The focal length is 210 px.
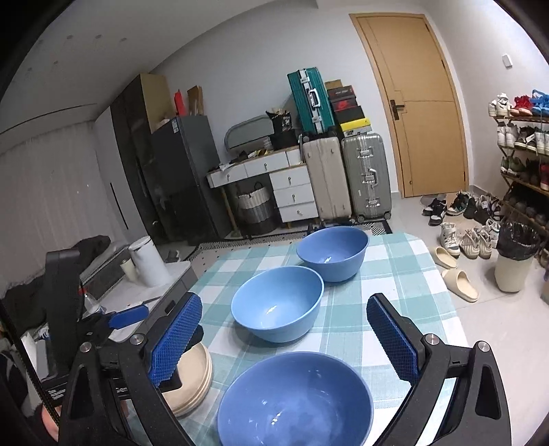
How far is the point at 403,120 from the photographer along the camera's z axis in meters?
1.591

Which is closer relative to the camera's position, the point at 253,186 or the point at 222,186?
the point at 222,186

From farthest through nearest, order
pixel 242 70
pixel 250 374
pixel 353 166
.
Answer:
pixel 242 70
pixel 353 166
pixel 250 374

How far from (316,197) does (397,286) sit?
4.666 feet

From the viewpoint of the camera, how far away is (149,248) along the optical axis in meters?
0.835

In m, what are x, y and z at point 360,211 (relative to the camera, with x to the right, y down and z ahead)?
(0.632, -0.219, 1.678)

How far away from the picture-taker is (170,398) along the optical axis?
0.822ft

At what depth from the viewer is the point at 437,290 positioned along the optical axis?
13.15 inches

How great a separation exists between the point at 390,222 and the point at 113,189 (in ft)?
11.574

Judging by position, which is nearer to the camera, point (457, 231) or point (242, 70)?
point (457, 231)

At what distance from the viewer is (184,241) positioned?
2437 millimetres

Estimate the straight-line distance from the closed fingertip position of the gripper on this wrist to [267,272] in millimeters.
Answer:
299

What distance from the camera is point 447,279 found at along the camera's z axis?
0.808 metres

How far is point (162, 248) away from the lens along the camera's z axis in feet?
8.042

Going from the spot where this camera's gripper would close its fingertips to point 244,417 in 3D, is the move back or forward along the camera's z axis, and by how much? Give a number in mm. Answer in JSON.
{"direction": "forward", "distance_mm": 56}

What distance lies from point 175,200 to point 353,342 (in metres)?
2.294

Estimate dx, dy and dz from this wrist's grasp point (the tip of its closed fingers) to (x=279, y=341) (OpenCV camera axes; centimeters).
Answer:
(-1.0, 13.4, 18.9)

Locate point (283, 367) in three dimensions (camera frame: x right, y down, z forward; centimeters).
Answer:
(-0.1, 16.3, 23.1)

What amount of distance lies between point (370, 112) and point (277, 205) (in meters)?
1.317

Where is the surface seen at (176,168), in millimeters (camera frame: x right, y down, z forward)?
(-1115, -720, 1890)

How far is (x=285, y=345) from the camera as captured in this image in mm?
343

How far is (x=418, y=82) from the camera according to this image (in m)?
1.333

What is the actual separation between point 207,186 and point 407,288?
6.747ft

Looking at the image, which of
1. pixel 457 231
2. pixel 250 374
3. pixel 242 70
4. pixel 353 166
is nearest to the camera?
pixel 250 374

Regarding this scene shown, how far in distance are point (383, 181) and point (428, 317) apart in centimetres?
145.6

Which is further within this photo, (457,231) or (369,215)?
(369,215)

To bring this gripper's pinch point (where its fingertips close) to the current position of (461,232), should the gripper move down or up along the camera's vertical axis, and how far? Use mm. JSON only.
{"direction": "up", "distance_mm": 73}
